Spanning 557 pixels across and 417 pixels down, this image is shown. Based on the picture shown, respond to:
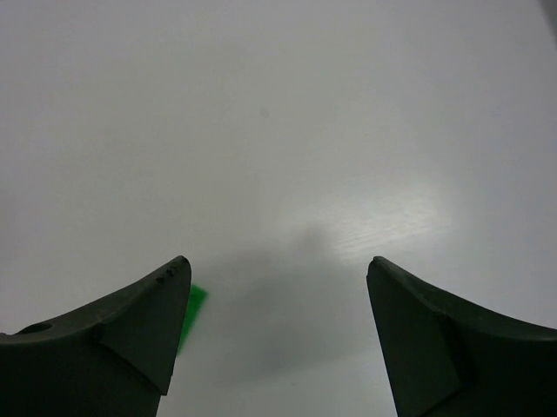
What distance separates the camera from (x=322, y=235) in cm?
30.5

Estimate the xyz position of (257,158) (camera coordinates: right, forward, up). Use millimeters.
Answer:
(-24, 317, 48)

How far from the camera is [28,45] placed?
13.82 inches

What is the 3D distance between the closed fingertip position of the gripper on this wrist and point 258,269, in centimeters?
16.2

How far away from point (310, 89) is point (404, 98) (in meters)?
0.087

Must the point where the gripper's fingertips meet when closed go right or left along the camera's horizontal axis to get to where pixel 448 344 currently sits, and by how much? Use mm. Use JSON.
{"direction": "right", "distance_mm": 40}

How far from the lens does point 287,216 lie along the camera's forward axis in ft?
1.015

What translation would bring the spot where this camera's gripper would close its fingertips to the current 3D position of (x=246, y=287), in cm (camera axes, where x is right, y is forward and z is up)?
(-3.0, 15.7, -4.5)

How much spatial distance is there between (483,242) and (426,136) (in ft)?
0.345

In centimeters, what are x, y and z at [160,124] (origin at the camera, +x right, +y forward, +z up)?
(-11.8, 32.9, 8.3)

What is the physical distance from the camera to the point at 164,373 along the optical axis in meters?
0.114

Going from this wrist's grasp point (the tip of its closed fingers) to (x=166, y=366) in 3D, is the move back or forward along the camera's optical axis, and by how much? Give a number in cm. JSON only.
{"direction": "back", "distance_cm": 3.2}

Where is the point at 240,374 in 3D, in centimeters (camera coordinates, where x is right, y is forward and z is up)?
(-3.7, 29.8, -14.4)

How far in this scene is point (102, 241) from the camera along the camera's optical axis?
0.322m

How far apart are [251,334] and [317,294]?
6.7 centimetres

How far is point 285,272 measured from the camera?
0.998ft

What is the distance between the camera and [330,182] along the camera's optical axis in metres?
0.309

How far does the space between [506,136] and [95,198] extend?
38.4cm

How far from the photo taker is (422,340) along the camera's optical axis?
0.301 feet

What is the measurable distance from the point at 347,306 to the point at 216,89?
235mm

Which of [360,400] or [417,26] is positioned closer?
[360,400]

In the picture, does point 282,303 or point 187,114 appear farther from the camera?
point 187,114

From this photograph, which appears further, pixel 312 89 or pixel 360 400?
pixel 312 89

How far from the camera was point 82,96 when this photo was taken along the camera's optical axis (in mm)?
340

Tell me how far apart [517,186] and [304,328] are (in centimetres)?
22.4
